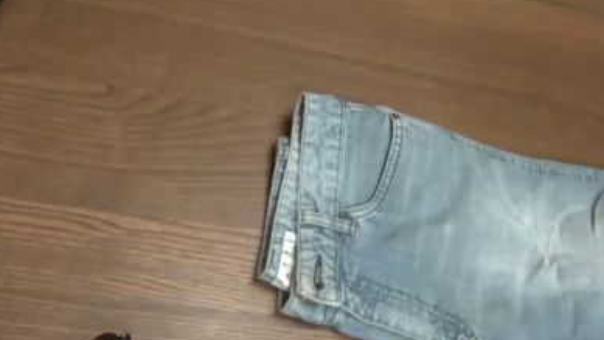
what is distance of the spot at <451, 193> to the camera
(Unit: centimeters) around 50 centimeters
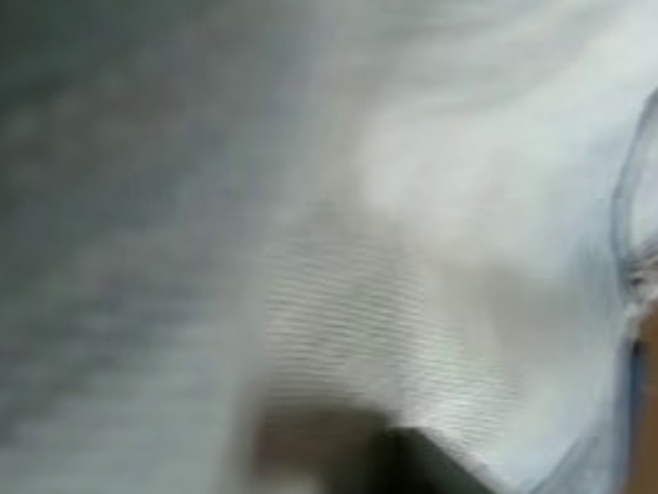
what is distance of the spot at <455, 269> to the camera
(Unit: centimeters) around 12 centimeters
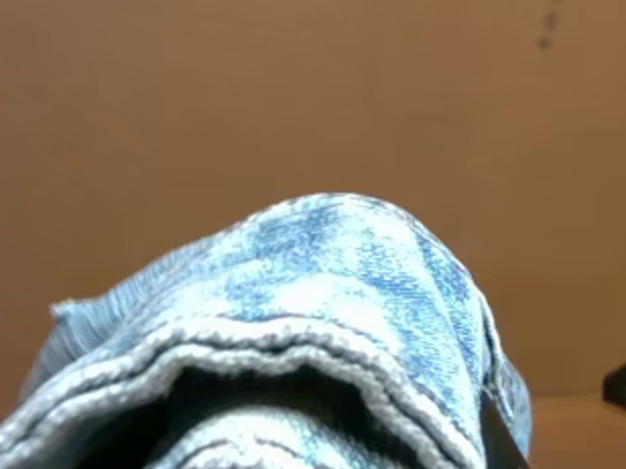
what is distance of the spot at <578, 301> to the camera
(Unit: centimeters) around 83 centimeters
